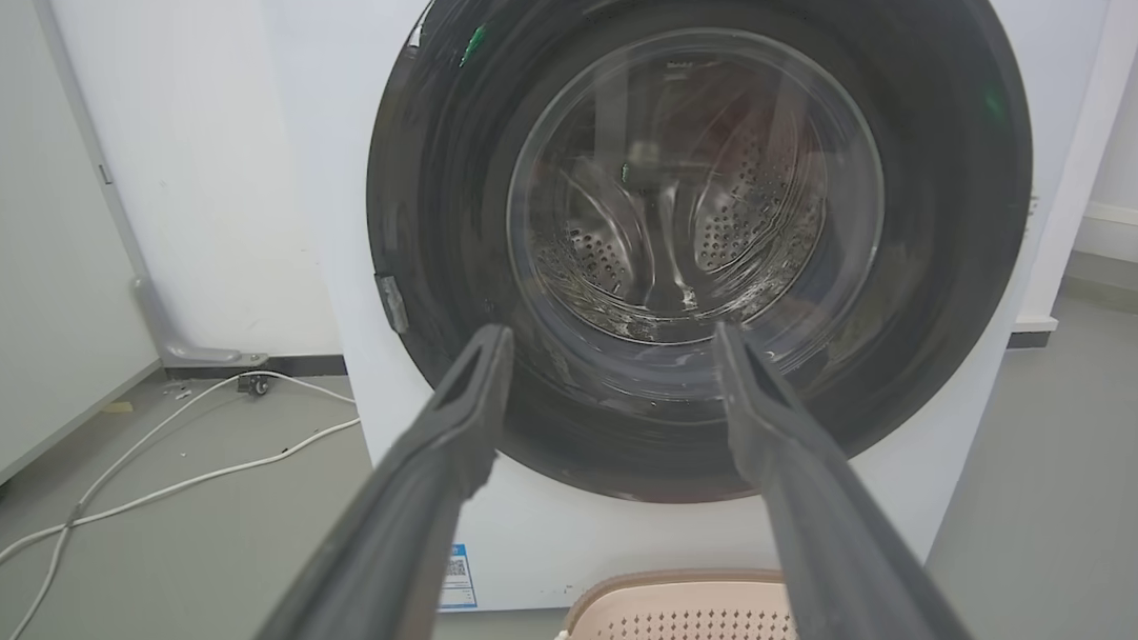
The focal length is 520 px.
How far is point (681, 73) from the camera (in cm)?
39.0
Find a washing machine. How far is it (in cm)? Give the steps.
Pixel: (643, 140)
Opposite edges: (329, 286), (1032, 195)
Size in pixels = √((1032 − 329)² + (286 − 195)²) = 709 px
Physical size ≈ 55.1 cm
Depth = focal length × physical size / size in pixels = 520 × 55.1 / 709 = 40.4 cm
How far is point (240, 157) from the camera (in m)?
0.923
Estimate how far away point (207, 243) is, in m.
0.994
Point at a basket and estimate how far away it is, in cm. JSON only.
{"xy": [652, 622], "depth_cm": 52.9}
